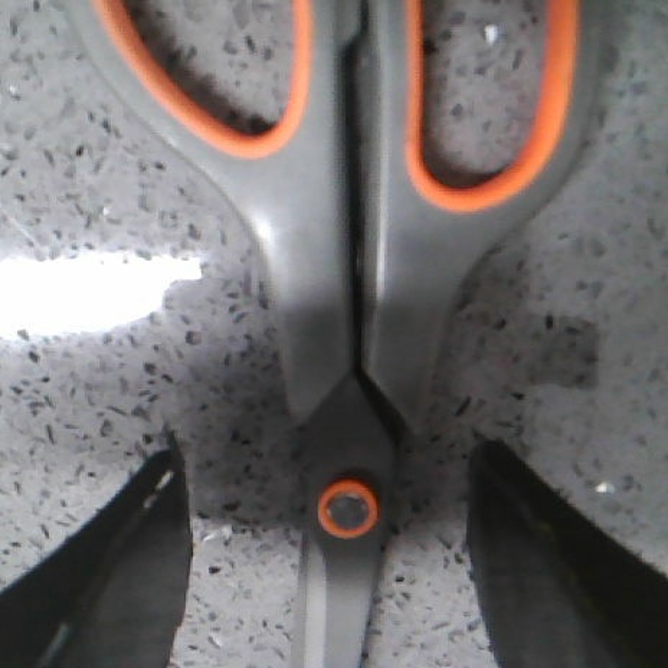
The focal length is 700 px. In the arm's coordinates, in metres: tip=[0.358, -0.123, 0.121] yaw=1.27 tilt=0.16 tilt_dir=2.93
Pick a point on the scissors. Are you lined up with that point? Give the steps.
Scissors: pixel (369, 256)
Where the gripper would land: (332, 481)
Gap right in the image ≈ 0.007 m
Gap up in the image ≈ 0.040 m
Image right, in the arm's axes = (cos(yaw), sin(yaw)) = (cos(1.27), sin(1.27)) = (0.296, 0.955)
Image up, in the arm's axes = (-sin(yaw), cos(yaw)) = (-0.955, 0.296)
Move = gap right · image right + gap up · image up = 0.007 · (0.296, 0.955) + 0.040 · (-0.955, 0.296) = (-0.036, 0.019) m
Target = tip + move = (0.358, -0.123) + (-0.036, 0.019) = (0.322, -0.104) m
Distance to move = √((-0.036)² + 0.019²) = 0.041 m
Lined up (within 0.02 m)? 0.041 ≥ 0.02, so no
